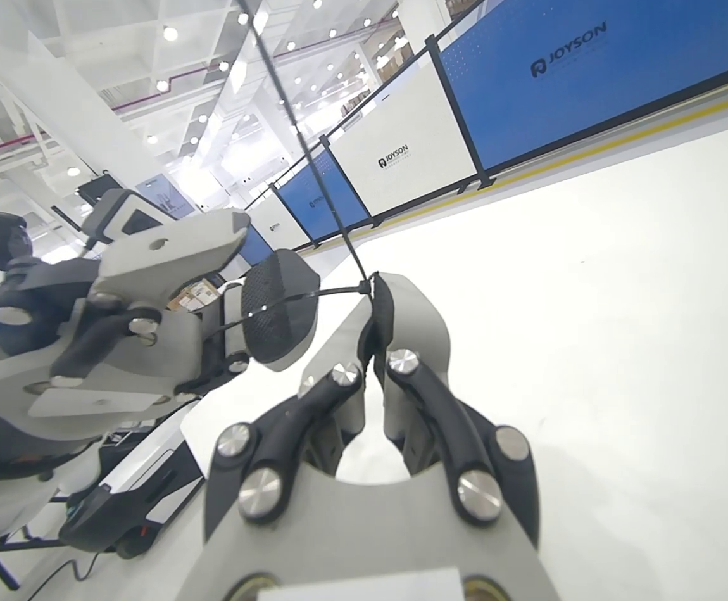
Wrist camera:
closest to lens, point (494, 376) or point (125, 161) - point (494, 376)
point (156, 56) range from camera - 5.41 metres
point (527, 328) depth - 0.25 metres
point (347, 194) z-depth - 3.29 metres
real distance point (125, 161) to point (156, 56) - 2.56 metres
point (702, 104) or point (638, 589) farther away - point (702, 104)
